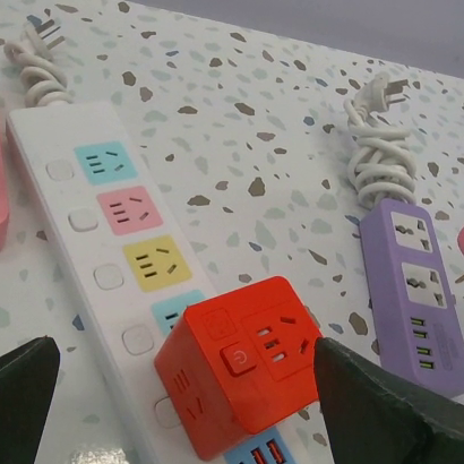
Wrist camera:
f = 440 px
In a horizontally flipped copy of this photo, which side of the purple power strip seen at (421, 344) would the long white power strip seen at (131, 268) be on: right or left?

right

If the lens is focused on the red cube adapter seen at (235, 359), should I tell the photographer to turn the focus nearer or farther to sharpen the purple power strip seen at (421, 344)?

farther

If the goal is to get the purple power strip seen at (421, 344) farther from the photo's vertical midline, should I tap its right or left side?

left

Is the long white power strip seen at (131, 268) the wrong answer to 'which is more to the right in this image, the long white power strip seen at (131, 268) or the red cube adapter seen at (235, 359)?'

yes

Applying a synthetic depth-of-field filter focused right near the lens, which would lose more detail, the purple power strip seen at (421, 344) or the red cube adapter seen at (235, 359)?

the purple power strip

